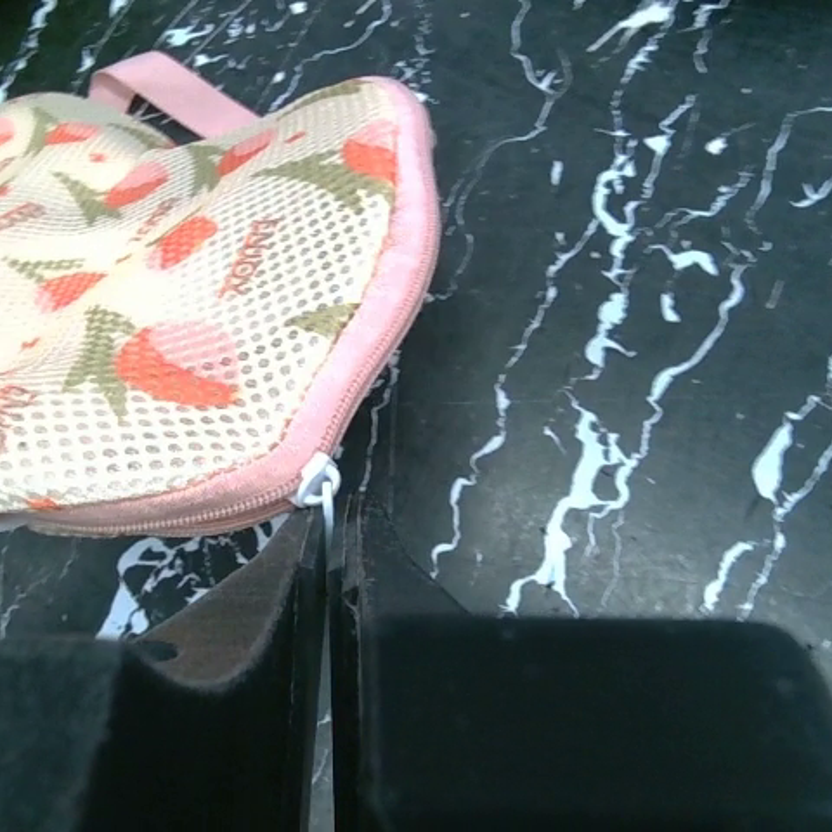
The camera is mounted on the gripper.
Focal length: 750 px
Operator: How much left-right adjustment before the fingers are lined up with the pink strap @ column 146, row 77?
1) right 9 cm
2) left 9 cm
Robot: 2
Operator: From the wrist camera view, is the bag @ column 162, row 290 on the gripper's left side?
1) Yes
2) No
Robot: 1
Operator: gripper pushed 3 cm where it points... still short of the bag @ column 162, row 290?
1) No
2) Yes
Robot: 2
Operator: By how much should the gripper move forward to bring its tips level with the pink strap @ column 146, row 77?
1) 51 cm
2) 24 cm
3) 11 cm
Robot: 2
